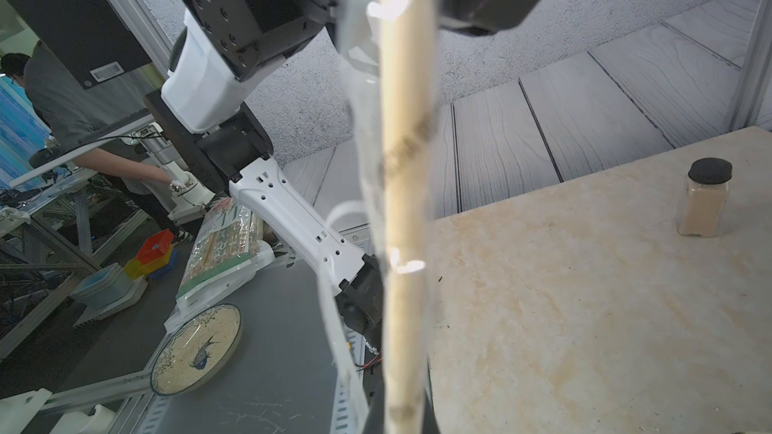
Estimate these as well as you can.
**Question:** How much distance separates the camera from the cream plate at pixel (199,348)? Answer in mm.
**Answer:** about 593 mm

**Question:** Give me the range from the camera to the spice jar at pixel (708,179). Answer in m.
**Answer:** about 0.411 m

